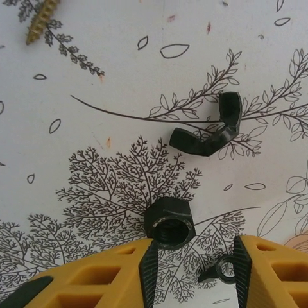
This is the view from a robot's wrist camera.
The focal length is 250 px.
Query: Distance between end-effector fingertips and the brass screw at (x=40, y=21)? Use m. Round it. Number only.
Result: 0.09
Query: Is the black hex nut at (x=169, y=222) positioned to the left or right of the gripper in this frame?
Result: left
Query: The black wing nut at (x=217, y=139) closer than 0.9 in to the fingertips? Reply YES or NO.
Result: NO
